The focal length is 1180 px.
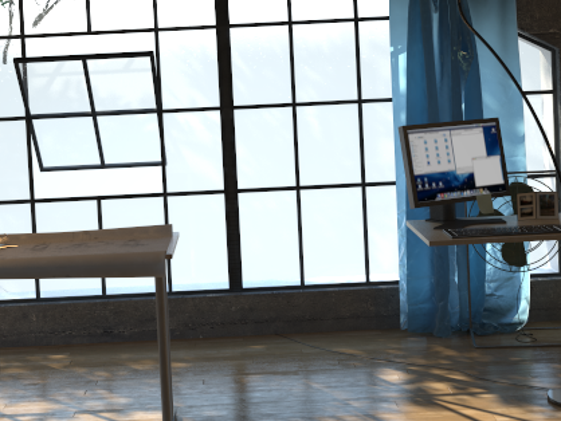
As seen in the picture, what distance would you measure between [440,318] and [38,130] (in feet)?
48.2

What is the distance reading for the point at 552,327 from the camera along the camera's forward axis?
235 inches

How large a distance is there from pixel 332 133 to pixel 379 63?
1306 millimetres

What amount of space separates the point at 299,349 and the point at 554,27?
2049 millimetres

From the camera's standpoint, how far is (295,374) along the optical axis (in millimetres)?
5306

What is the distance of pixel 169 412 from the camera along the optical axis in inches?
175

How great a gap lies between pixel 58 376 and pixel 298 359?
3.63 feet

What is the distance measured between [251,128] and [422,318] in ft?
40.6

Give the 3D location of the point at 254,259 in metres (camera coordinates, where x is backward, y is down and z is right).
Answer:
(-17.08, 0.69, -0.38)

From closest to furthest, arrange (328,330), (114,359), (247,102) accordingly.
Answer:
(114,359) < (328,330) < (247,102)

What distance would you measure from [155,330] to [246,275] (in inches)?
430

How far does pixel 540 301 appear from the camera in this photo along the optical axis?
20.1 feet

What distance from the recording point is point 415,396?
491cm

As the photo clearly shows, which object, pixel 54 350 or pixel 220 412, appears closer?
pixel 220 412

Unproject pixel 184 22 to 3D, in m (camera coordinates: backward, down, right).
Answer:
(-19.37, -3.12, -1.59)

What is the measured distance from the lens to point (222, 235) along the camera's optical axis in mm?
17506

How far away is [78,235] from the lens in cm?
457

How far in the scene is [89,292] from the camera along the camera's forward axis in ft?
72.4

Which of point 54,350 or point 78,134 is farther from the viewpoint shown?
point 78,134

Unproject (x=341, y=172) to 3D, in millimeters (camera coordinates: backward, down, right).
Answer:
(-17078, -556, 872)

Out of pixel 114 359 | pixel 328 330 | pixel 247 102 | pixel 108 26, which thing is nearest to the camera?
pixel 114 359

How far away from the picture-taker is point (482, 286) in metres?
5.91
